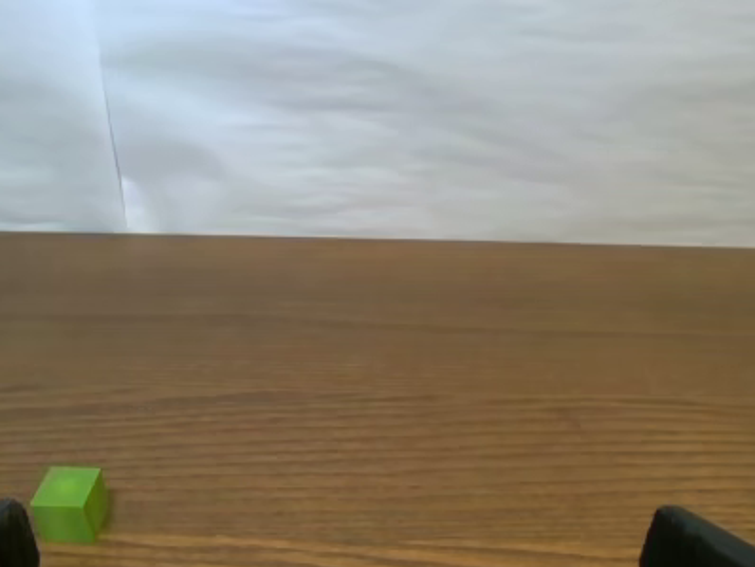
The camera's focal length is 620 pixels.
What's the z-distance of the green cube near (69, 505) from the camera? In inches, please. It's roughly 11.9 in from the lens.
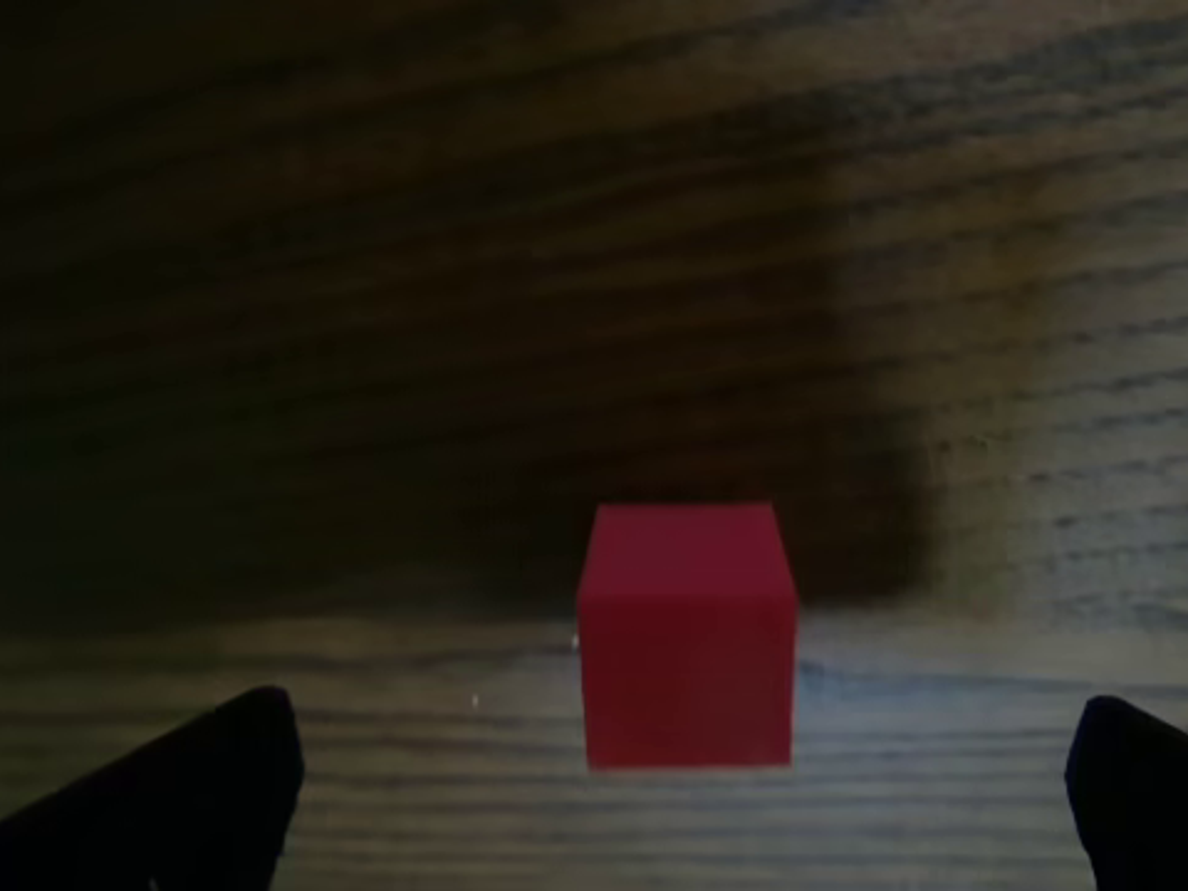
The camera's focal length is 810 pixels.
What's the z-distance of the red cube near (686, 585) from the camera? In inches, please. It's roughly 3.8 in from the lens.
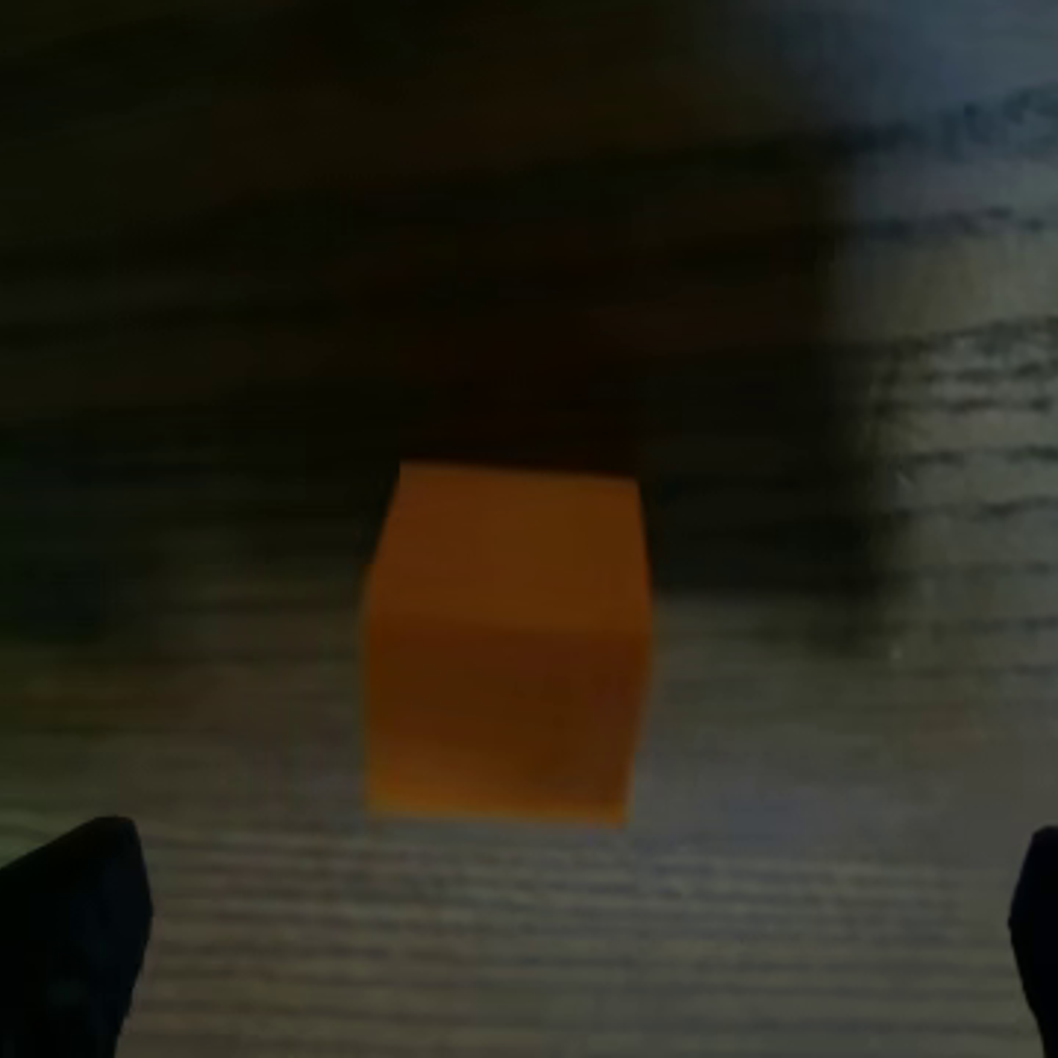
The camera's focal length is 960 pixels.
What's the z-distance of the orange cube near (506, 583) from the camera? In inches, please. It's roughly 3.4 in from the lens.
